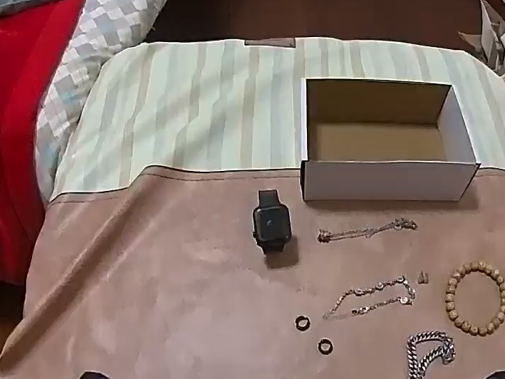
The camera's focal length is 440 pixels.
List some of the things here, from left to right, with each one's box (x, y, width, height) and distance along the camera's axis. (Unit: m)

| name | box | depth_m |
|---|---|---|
| black smartwatch | [253, 190, 39, 64] | 0.404 |
| open cardboard box | [301, 78, 178, 124] | 0.509 |

